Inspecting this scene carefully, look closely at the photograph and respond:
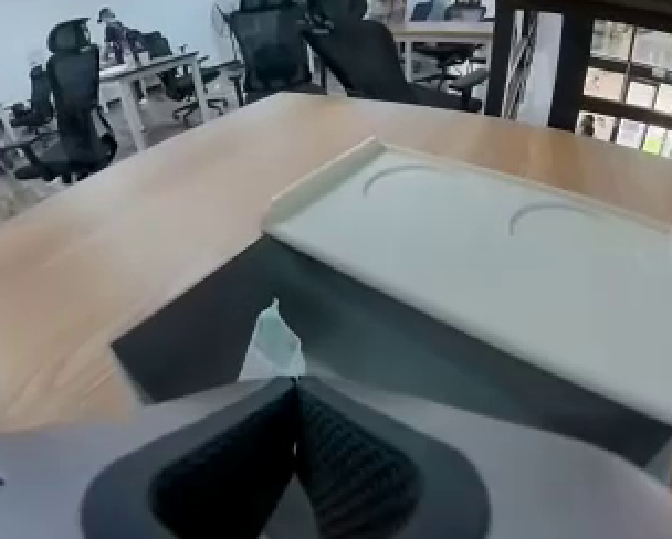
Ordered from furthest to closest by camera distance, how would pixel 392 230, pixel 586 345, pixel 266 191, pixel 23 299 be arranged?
pixel 266 191 → pixel 23 299 → pixel 392 230 → pixel 586 345

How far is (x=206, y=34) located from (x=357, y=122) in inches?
261.43

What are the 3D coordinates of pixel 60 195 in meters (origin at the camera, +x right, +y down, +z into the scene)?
(-0.440, -0.105, 0.422)

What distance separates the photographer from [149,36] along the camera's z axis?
400.5cm

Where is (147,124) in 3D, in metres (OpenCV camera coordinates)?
(-2.205, -1.650, 3.271)

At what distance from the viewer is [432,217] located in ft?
0.682

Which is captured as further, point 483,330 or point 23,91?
point 23,91

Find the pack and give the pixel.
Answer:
(273, 341)

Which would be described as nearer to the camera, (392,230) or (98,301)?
(392,230)

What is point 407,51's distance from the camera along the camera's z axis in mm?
3143

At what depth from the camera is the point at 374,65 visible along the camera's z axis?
1.073 meters

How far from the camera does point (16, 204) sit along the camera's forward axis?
2.012 meters

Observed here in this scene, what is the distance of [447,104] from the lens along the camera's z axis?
4.677 feet

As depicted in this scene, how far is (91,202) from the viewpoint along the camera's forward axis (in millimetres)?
399

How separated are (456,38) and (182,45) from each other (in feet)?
17.520

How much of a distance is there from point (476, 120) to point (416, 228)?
0.465 metres

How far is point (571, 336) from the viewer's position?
0.451 ft

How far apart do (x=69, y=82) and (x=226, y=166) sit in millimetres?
1651
